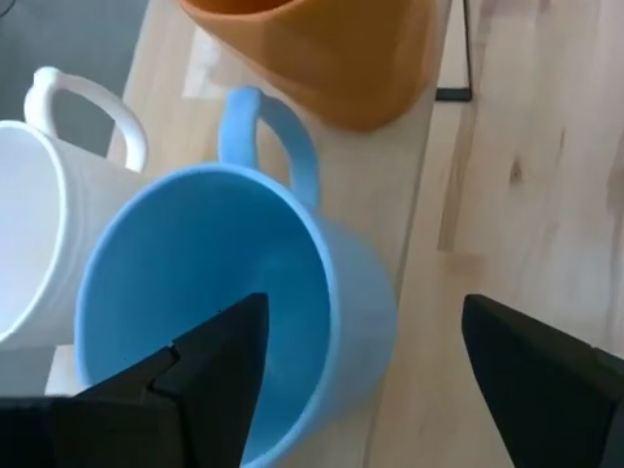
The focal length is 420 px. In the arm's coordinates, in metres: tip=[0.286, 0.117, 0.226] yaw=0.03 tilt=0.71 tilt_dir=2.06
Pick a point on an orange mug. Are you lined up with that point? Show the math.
Orange mug: pixel (343, 52)
Spot straight below the gripper: (367, 311)
Error right in the picture: about -0.006 m
Error up in the picture: about 0.083 m
Picture right, in the arm's axes = (cos(yaw), sin(yaw)) = (cos(0.03), sin(0.03)) = (1.000, 0.030)
Picture up, in the arm's axes = (-sin(yaw), cos(yaw)) = (-0.030, 1.000)
Move = error right * picture right + error up * picture up = -0.006 * (1.000, 0.030) + 0.083 * (-0.030, 1.000) = (-0.008, 0.083) m
Goal = tip + move = (0.286, 0.117) + (-0.008, 0.083) = (0.278, 0.200) m
Length of the move = sqrt((-0.008)^2 + 0.083^2) = 0.083 m
Lined up (within 0.02 m)? 0.083 >= 0.02, so no
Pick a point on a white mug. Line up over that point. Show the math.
White mug: pixel (22, 199)
Spot straight below the gripper: (367, 311)
Error right in the picture: about -0.122 m
Error up in the picture: about 0.043 m
Picture right, in the arm's axes = (cos(yaw), sin(yaw)) = (cos(0.03), sin(0.03)) = (1.000, 0.030)
Picture up, in the arm's axes = (-sin(yaw), cos(yaw)) = (-0.030, 1.000)
Move = error right * picture right + error up * picture up = -0.122 * (1.000, 0.030) + 0.043 * (-0.030, 1.000) = (-0.123, 0.039) m
Goal = tip + move = (0.286, 0.117) + (-0.123, 0.039) = (0.163, 0.156) m
Length of the move = sqrt((-0.123)^2 + 0.039^2) = 0.129 m
Already lined up (within 0.02 m)? 0.129 >= 0.02, so no
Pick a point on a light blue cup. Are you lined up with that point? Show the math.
Light blue cup: pixel (219, 235)
Spot straight below the gripper: (367, 311)
Error right in the picture: about -0.059 m
Error up in the picture: about 0.031 m
Picture right, in the arm's axes = (cos(yaw), sin(yaw)) = (cos(0.03), sin(0.03)) = (1.000, 0.030)
Picture up, in the arm's axes = (-sin(yaw), cos(yaw)) = (-0.030, 1.000)
Move = error right * picture right + error up * picture up = -0.059 * (1.000, 0.030) + 0.031 * (-0.030, 1.000) = (-0.060, 0.029) m
Goal = tip + move = (0.286, 0.117) + (-0.060, 0.029) = (0.226, 0.146) m
Length of the move = sqrt((-0.060)^2 + 0.029^2) = 0.067 m
Lined up (within 0.02 m)? 0.067 >= 0.02, so no
